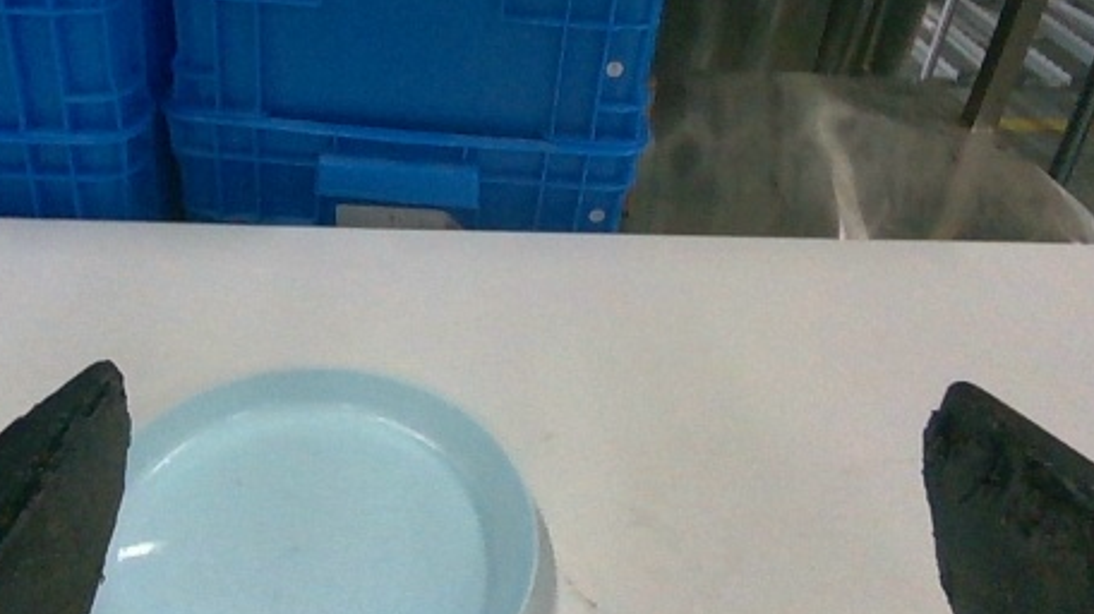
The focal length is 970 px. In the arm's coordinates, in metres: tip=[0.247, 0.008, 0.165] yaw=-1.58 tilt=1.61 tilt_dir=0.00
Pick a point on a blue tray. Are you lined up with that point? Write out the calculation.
Blue tray: at (315, 545)
Going straight down, the gripper lands: below the picture
Offset right in the picture ≈ -0.050 m
Offset up in the picture ≈ 0.194 m
Picture right, in the arm's axes = (cos(yaw), sin(yaw)) = (cos(-1.58), sin(-1.58)) = (-0.009, -1.000)
Picture up, in the arm's axes = (-sin(yaw), cos(yaw)) = (1.000, -0.009)
Move = offset right × picture right + offset up × picture up = -0.050 × (-0.009, -1.000) + 0.194 × (1.000, -0.009) = (0.194, 0.048) m
New position = tip + move = (0.247, 0.008) + (0.194, 0.048) = (0.441, 0.056) m
Length of the move = √(0.194² + 0.048²) = 0.200 m
Lined up (within 0.02 m)? 0.200 ≥ 0.02, so no
